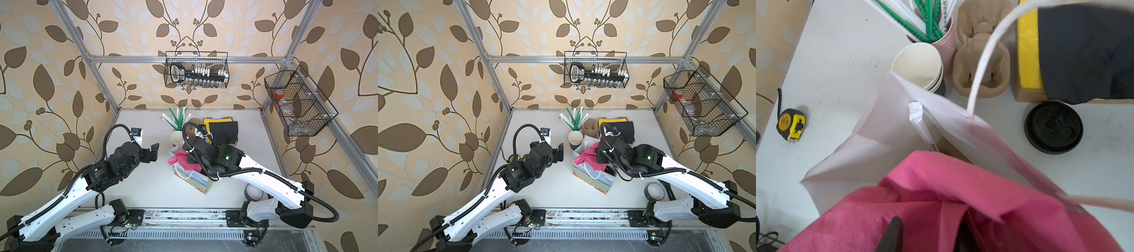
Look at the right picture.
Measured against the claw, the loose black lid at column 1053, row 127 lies right.
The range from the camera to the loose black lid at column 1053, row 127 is 32.7 centimeters.
